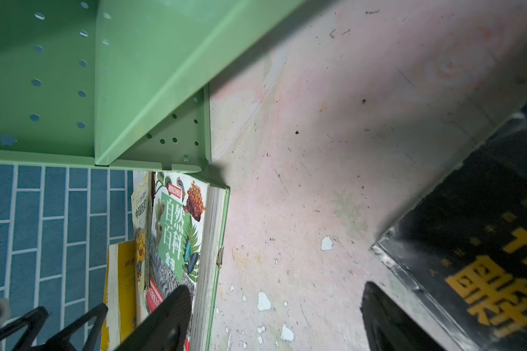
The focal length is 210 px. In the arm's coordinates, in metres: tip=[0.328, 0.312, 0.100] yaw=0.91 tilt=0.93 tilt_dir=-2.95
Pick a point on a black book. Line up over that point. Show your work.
Black book: at (498, 253)
Where the gripper would land: (352, 256)
Offset right in the image: about 0.074 m
Offset up in the image: about 0.017 m
Image right, in the arm's axes = (cos(yaw), sin(yaw)) = (cos(0.91), sin(0.91)) = (0.614, 0.790)
Image up, in the arm's axes = (-sin(yaw), cos(yaw)) = (-0.790, 0.614)
Move = offset right * image right + offset up * image up = 0.074 * (0.614, 0.790) + 0.017 * (-0.790, 0.614) = (0.032, 0.069) m
Goal = tip + move = (0.328, 0.312) + (0.032, 0.069) = (0.360, 0.381) m
Distance to move = sqrt(0.032^2 + 0.069^2) = 0.076 m
Lined up already (within 0.02 m)? 0.076 >= 0.02, so no
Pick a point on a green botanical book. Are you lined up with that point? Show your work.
Green botanical book: at (177, 237)
Where the gripper would land: (352, 256)
Offset right in the image: about -0.229 m
Offset up in the image: about -0.011 m (as if seen from straight overhead; perspective puts the point's pixel above the landing spot)
Image right, in the arm's axes = (cos(yaw), sin(yaw)) = (cos(0.91), sin(0.91)) = (0.614, 0.790)
Image up, in the arm's axes = (-sin(yaw), cos(yaw)) = (-0.790, 0.614)
Move = offset right * image right + offset up * image up = -0.229 * (0.614, 0.790) + (-0.011) * (-0.790, 0.614) = (-0.132, -0.188) m
Goal = tip + move = (0.328, 0.312) + (-0.132, -0.188) = (0.196, 0.124) m
Distance to move = sqrt((-0.132)^2 + (-0.188)^2) = 0.230 m
Lined up (within 0.02 m)? 0.230 >= 0.02, so no
